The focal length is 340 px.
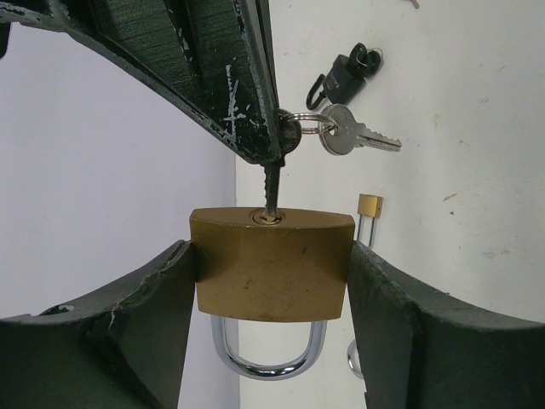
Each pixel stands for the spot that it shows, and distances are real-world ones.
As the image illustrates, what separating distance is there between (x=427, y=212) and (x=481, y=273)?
3.20 inches

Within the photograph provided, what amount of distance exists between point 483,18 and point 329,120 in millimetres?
320

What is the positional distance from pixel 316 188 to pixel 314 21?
0.922 feet

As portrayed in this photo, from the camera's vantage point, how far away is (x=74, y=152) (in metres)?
0.609

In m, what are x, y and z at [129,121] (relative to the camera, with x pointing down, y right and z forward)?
(-0.175, -0.289, 0.671)

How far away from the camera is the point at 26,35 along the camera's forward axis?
1.964 feet

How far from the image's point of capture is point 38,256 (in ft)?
1.822

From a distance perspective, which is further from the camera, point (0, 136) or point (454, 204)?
point (0, 136)

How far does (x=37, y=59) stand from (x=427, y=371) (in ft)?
2.519

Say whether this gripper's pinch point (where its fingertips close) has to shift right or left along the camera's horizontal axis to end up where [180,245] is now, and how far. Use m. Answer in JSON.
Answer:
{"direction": "left", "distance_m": 0.037}

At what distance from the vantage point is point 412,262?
37.1 centimetres

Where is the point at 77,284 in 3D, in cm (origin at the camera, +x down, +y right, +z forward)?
(13.3, -34.1, 57.9)

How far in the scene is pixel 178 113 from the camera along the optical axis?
72.8 centimetres

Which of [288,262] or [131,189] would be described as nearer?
[288,262]

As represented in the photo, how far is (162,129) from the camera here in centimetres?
70.5

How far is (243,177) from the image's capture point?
0.721 m

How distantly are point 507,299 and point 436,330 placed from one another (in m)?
0.293

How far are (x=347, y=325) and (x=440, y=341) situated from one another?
40.8 cm

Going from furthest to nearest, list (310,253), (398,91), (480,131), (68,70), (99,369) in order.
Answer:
(68,70) → (398,91) → (480,131) → (310,253) → (99,369)

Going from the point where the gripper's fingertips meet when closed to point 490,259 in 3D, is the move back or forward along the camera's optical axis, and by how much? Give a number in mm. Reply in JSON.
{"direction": "forward", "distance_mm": 157}

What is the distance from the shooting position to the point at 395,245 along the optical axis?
15.42 inches

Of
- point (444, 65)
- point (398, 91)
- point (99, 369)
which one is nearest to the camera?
point (99, 369)

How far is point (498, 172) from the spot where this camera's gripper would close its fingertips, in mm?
265

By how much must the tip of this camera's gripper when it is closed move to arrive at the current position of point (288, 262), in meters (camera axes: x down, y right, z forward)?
(0.003, 0.006, -0.017)

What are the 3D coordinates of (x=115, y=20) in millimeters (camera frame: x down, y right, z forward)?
(-61, -52, 109)

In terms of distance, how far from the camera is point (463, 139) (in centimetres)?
33.3

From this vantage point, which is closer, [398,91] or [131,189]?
[398,91]
